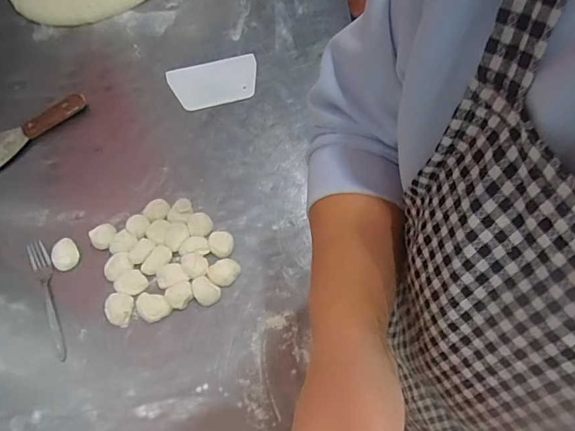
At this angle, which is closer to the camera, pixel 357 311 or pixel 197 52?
pixel 357 311

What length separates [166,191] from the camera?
637 millimetres

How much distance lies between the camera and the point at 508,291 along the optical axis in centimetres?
21.9

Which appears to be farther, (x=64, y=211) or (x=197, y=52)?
(x=197, y=52)

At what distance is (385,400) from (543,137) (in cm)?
14.9

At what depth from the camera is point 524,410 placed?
0.756ft

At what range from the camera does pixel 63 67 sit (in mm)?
766

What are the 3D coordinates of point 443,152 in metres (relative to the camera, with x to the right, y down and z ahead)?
(0.085, -0.034, 0.241)

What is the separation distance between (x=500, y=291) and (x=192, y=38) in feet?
2.43

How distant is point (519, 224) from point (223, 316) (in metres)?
0.40

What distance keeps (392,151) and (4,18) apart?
89.6cm

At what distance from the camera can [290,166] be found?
2.150ft

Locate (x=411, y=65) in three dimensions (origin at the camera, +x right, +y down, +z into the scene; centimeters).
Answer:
(6.9, -8.3, 24.5)

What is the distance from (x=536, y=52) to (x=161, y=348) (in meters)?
0.48

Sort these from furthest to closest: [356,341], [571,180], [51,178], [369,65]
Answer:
1. [51,178]
2. [369,65]
3. [356,341]
4. [571,180]

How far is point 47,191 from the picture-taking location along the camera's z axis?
63.8 cm

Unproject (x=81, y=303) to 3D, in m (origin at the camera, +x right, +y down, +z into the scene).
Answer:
(-0.261, 0.111, 0.562)

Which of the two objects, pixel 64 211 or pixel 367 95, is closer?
pixel 367 95

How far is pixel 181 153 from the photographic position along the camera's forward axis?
0.66 meters

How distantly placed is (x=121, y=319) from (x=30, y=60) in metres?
0.53

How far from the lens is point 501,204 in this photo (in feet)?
0.70

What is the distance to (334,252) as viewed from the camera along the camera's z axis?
0.30 meters

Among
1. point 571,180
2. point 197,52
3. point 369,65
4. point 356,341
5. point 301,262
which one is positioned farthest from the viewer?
point 197,52
